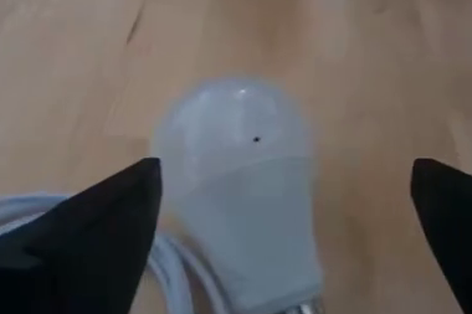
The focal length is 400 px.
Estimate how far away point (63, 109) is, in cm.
20.4
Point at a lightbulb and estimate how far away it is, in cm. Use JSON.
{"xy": [216, 205], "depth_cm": 13.9}
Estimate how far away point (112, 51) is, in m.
0.228
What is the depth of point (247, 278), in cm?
13.3
